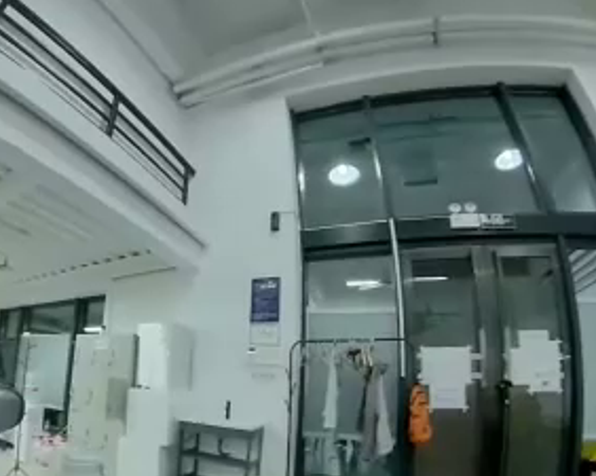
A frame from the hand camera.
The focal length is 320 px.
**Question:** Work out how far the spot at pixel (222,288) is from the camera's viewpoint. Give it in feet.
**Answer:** The camera is 10.5 ft from the spot at pixel (222,288).

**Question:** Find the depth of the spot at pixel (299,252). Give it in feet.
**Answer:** Roughly 11.0 ft from the viewpoint.

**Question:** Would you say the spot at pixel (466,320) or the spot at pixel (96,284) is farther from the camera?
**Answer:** The spot at pixel (96,284) is deeper.

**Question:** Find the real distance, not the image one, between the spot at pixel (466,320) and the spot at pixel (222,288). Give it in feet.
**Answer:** They're about 7.6 ft apart.

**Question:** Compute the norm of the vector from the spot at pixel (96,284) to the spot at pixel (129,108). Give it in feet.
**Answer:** It comes to 7.4 ft.

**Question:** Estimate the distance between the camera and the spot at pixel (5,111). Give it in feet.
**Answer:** It's about 4.5 ft away.

